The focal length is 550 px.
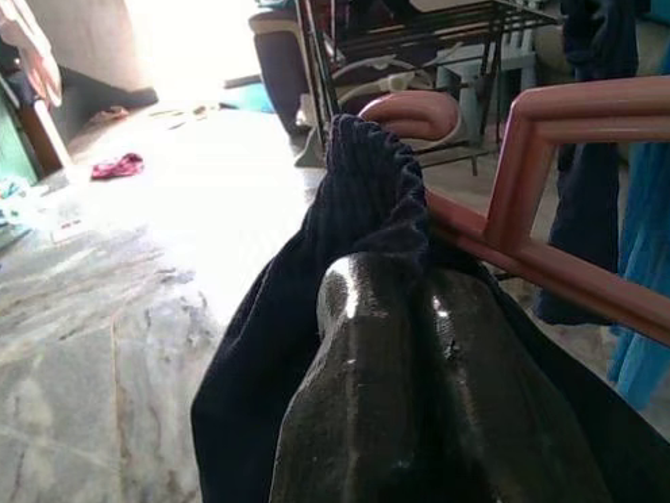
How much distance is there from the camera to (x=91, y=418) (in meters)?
1.101

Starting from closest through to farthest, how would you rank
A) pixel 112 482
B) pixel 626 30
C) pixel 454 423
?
pixel 454 423 → pixel 626 30 → pixel 112 482

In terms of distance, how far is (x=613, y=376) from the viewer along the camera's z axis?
92.8 centimetres

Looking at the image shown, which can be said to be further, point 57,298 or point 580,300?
point 57,298

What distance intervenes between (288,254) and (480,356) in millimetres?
70

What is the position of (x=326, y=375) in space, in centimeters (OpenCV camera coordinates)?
(-0.1, 1.5, 6.4)

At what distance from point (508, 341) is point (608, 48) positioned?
0.645m

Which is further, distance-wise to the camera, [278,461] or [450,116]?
[450,116]

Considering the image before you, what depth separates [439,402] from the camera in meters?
0.064

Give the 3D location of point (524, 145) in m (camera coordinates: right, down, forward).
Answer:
(0.045, -0.025, 0.126)

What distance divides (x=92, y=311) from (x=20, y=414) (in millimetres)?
319

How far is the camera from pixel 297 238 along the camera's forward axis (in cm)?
12.8

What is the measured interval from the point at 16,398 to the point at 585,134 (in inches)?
52.71

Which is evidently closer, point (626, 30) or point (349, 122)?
point (349, 122)

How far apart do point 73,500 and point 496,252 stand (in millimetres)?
1044

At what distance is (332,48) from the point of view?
4.458 ft

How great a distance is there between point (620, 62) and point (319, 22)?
29.94 inches

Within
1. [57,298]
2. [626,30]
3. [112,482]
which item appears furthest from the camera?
[57,298]

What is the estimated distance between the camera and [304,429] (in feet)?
0.199

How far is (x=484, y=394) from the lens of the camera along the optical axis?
0.060 m

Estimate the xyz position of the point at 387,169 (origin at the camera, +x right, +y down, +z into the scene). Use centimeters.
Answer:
(1.1, -1.7, 11.1)

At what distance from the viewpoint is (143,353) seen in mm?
1237

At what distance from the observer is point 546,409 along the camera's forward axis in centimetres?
5.9
